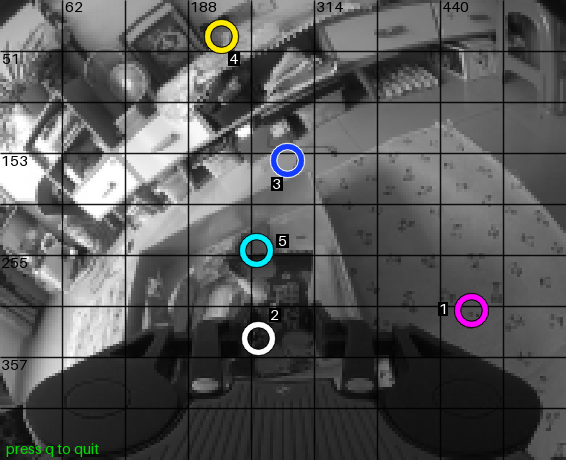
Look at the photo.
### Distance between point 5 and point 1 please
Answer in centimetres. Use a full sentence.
The direct distance between point 5 and point 1 works out to 21 cm.

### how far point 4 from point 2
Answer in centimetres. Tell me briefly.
The Euclidean distance from point 4 to point 2 measures 111 cm.

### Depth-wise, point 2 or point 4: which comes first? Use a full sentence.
Of the two, point 2 and point 4, the one nearest the camera is point 2.

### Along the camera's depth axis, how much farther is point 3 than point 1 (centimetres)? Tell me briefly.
Depth-wise, point 3 exceeds point 1 by 78 cm.

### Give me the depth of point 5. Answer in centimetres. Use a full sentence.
The distance from the camera to point 5 comes out to 27 cm.

